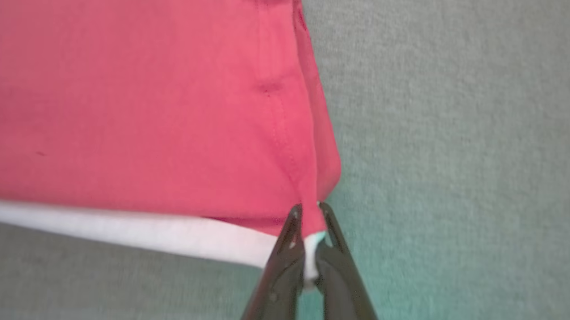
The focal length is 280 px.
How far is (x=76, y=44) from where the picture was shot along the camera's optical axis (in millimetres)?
146

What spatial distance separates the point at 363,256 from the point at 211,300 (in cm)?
7.2

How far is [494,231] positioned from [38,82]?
23.2 centimetres

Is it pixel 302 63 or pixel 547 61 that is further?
pixel 547 61

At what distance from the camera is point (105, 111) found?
13.7cm

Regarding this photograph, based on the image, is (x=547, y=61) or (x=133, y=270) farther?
(x=547, y=61)

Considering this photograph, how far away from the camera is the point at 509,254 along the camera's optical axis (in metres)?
0.125

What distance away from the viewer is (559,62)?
0.534ft

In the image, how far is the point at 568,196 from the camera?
134 millimetres

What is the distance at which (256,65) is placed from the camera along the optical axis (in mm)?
142

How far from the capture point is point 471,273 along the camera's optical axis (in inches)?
4.82

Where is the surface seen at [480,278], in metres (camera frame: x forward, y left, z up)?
(0.122, -0.094, -0.057)

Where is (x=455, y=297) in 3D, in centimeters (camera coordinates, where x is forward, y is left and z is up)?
(11.9, -8.0, -6.5)

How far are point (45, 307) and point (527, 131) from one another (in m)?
0.257

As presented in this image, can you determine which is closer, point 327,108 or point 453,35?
point 327,108

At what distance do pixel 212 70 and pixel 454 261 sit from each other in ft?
0.487

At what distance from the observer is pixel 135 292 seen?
4.87 inches

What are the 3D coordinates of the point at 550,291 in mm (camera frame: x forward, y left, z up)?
(120, -132, -65)

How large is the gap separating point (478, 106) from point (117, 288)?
20.4 centimetres

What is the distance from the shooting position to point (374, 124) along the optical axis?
14.5cm

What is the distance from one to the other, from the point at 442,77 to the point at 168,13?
14.8cm
